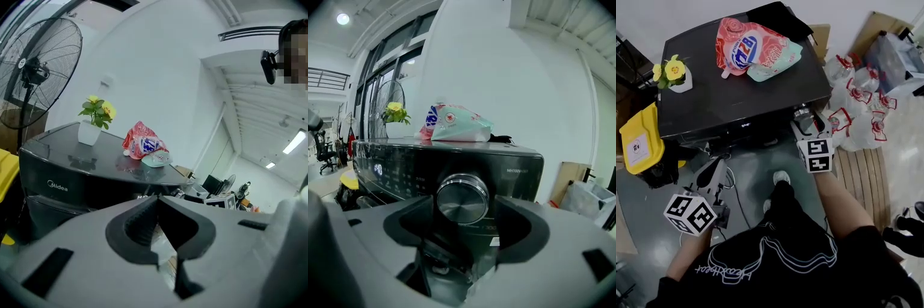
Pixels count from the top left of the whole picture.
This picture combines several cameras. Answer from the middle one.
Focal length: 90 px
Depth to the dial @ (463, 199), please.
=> About 0.096 m
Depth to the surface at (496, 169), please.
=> About 0.105 m
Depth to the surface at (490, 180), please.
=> About 0.108 m
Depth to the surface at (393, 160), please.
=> About 0.132 m
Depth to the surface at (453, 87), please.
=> About 0.828 m
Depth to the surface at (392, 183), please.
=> About 0.138 m
